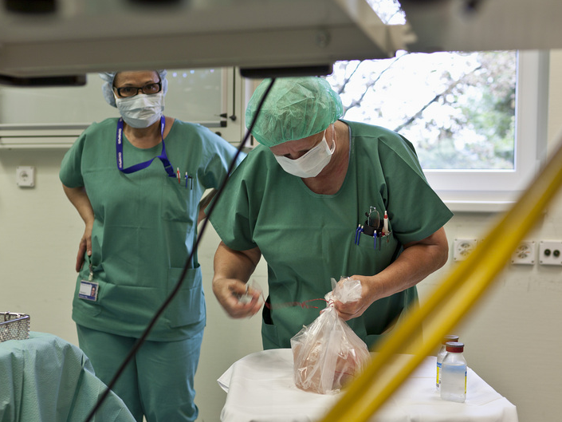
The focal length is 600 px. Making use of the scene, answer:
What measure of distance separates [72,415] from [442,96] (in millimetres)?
2043

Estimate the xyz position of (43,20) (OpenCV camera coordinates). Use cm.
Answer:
(-23, -19, 60)

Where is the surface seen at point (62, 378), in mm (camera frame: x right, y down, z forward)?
(-620, 477, 1718)

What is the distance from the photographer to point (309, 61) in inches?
25.7

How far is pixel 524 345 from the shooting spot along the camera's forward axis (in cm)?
251

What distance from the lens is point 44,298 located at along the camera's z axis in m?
3.20

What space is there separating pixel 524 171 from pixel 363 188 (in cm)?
131

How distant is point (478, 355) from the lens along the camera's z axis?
2.56 metres

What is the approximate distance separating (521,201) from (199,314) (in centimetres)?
209

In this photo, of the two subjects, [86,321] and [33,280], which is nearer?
[86,321]

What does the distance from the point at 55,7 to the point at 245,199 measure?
47.6 inches

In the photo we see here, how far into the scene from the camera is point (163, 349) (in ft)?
7.57

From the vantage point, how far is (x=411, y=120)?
111 inches

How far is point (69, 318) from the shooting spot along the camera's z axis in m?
3.15

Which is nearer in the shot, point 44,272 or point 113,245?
point 113,245

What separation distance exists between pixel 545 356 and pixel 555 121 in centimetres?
99

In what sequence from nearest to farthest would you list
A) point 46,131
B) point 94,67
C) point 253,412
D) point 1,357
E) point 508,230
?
point 508,230 → point 94,67 → point 253,412 → point 1,357 → point 46,131

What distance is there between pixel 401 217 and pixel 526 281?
3.69 feet

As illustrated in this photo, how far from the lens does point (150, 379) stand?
7.58ft

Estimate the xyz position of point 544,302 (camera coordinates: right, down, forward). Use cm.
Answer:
(112, 39, 249)

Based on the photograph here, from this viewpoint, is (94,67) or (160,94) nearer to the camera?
(94,67)

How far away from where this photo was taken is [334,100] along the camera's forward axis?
1.64m

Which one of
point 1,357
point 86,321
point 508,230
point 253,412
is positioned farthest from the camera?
point 86,321
